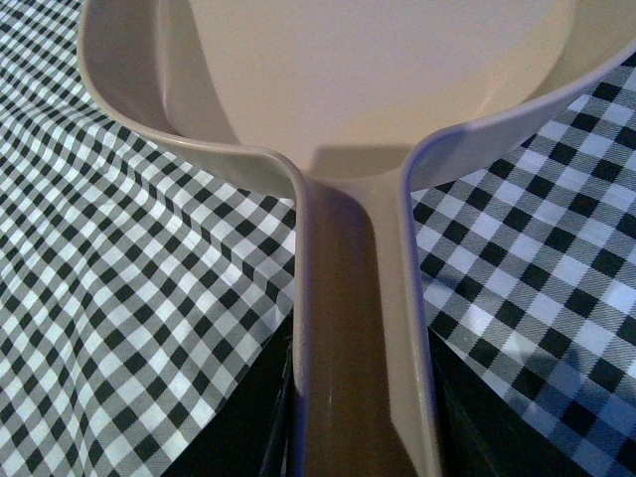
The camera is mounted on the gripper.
* **the point at (x=335, y=92) camera depth:** 0.181 meters
* **distance between the point at (x=601, y=281) and the point at (x=335, y=92):** 0.143 meters
* **front-most of the point at (x=69, y=272), the point at (x=472, y=244):** The point at (x=472, y=244)
* **the point at (x=425, y=245) camera distance:** 0.198 meters
* **distance camera to the point at (x=358, y=109):** 0.176 meters
